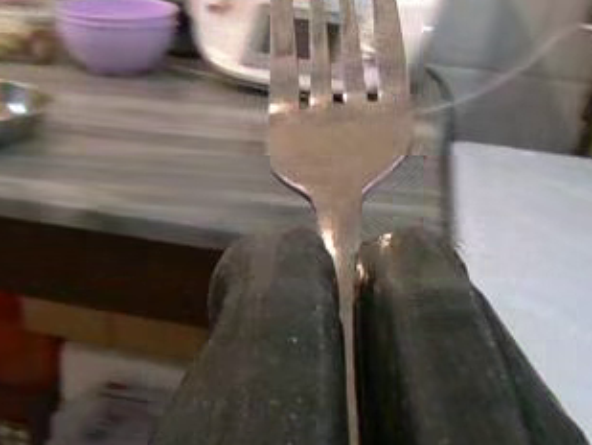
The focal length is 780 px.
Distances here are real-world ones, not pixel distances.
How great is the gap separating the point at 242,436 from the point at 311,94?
3.18 inches

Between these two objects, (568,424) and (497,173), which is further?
(497,173)

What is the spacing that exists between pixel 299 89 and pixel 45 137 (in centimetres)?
57.4

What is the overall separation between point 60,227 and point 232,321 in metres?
0.488

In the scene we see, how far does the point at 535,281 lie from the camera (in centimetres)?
47.7

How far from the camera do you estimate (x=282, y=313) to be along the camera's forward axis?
7.4cm

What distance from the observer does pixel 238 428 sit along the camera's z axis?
0.061 m

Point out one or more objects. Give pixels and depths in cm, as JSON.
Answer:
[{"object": "fork", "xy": [340, 140], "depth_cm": 12.3}]

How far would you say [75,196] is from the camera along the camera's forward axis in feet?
1.752

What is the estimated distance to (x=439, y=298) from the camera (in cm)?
7.6

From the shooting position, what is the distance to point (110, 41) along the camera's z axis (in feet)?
2.875

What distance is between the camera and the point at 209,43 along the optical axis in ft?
2.931

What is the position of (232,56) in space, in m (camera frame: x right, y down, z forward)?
(-0.071, -0.188, 0.881)

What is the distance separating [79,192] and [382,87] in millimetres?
445

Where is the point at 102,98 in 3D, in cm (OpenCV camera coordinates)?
(-20.1, -12.9, 80.5)

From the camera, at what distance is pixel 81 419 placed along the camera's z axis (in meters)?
1.021
